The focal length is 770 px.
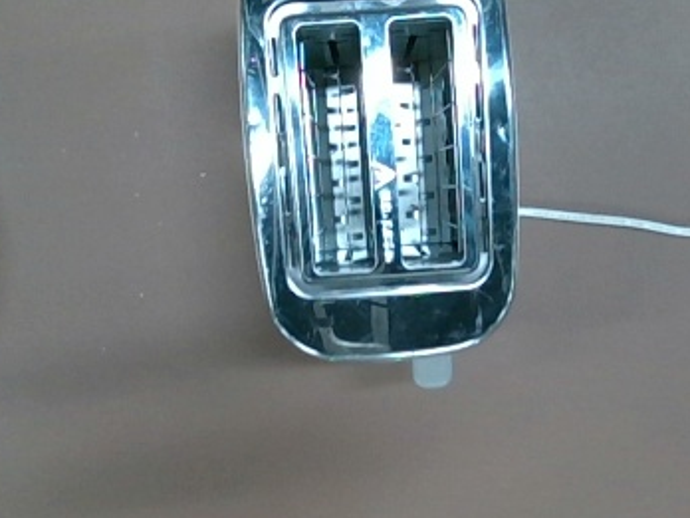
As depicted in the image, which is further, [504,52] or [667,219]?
[667,219]

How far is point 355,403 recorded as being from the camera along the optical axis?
64.2 cm

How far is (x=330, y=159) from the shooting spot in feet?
1.81

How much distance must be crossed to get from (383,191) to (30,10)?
355 mm

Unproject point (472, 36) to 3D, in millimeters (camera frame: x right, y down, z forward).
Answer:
(73, -125, 439)

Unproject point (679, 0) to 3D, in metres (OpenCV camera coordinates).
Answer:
(0.265, -0.204, 0.608)

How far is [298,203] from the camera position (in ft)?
1.48

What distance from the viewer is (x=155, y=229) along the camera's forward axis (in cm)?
63.5

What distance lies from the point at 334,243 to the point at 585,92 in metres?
0.24

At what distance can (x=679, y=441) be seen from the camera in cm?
63.7

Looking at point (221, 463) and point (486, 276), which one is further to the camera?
point (221, 463)

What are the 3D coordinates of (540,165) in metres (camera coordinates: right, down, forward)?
(0.159, -0.075, 0.621)

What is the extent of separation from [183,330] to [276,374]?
85 mm

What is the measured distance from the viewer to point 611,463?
2.099 ft

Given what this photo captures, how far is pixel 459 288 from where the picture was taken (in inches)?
17.70

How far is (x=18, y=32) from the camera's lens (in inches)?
24.63

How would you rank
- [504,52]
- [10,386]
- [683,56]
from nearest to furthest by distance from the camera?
1. [504,52]
2. [683,56]
3. [10,386]

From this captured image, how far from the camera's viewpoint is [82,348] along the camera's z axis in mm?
645

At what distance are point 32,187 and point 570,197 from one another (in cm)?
43.5

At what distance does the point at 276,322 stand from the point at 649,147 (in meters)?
0.35

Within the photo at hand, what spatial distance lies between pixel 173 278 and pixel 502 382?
286 mm

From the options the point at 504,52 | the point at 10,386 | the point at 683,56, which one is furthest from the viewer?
the point at 10,386
